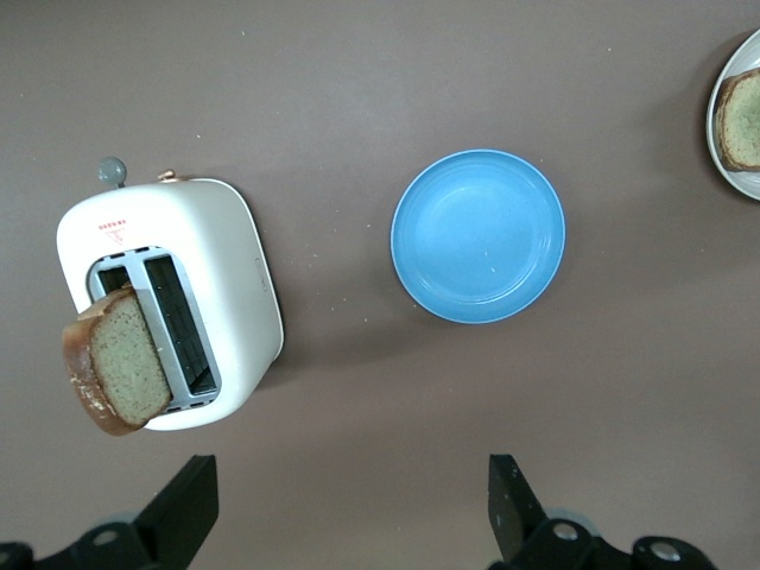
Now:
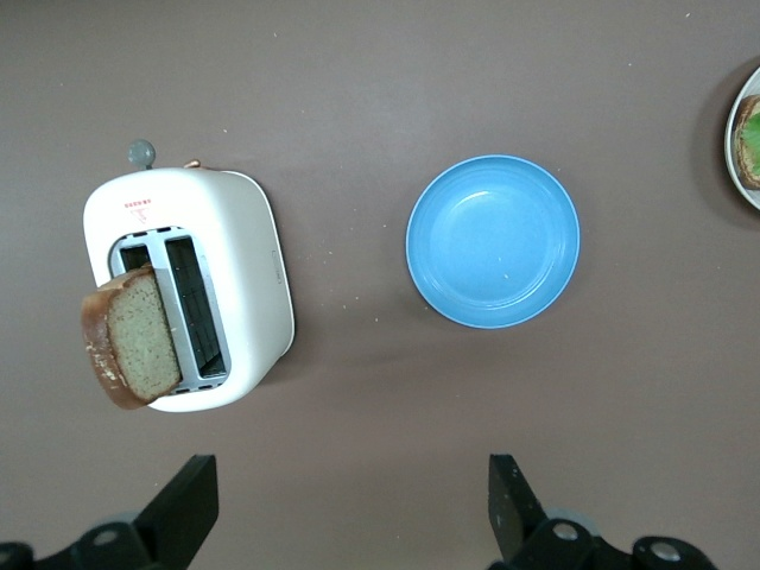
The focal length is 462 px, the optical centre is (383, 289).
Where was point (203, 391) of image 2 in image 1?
[195, 408]
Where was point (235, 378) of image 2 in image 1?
[226, 394]
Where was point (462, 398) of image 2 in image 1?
[455, 392]
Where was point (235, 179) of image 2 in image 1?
[212, 189]
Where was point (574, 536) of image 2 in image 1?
on the gripper
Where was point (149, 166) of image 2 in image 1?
[121, 184]
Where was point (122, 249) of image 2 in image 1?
[100, 271]
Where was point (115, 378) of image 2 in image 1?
[103, 408]
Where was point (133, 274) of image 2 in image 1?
[113, 298]
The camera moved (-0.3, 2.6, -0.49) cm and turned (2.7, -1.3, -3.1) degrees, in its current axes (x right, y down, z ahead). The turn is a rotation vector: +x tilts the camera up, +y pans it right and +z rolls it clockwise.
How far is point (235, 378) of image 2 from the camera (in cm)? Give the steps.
Match in image 1: (226, 394)
Lens distortion: small
With the camera's turn undone = (226, 394) rotated by (-2.7, 1.3, 3.1) degrees = (230, 408)
Shift in y = 408 - 378 = 30 px
Pixels from centre = 408 - 289 = 119 px
Depth = (focal length · move down - pixels from centre · move ahead) / shift = (462 · 2.6 - 119 · (-0.49)) / 30 = (1201.2 - (-58.31)) / 30 = 1259.51 / 30 = 42.0 cm
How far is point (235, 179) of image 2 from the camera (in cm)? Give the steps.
Match in image 1: (212, 189)
Lens distortion: small
With the camera's turn undone = (212, 189) rotated by (-2.7, 1.3, 3.1) degrees = (230, 204)
Shift in y = 204 - 179 = 25 px
Pixels from centre = 204 - 289 = -85 px
Depth = (focal length · move down - pixels from centre · move ahead) / shift = (462 · 2.6 - (-85) · (-0.49)) / 25 = (1201.2 - 41.65) / 25 = 1159.55 / 25 = 46.4 cm
